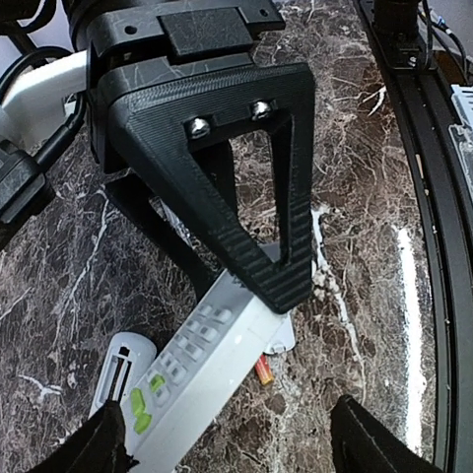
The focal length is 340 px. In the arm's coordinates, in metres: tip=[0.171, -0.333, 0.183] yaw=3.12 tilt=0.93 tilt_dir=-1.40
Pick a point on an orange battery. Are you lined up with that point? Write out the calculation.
Orange battery: pixel (265, 378)
Going straight down, the gripper lands at: (283, 405)
Error right in the image ~ -0.012 m
Error up in the image ~ 0.023 m
Image right, in the arm's axes = (cos(yaw), sin(yaw)) = (cos(3.12), sin(3.12)) = (-1.000, 0.022)
Image up, in the arm's axes = (-sin(yaw), cos(yaw)) = (-0.022, -1.000)
Move = error right * image right + error up * image up = -0.012 * (-1.000, 0.022) + 0.023 * (-0.022, -1.000) = (0.011, -0.023) m
Goal = tip + move = (0.171, -0.333) + (0.011, -0.023) = (0.182, -0.356) m
Length of the move = sqrt(0.011**2 + (-0.023)**2) = 0.025 m
Lined up (within 0.02 m)? 0.025 >= 0.02, so no
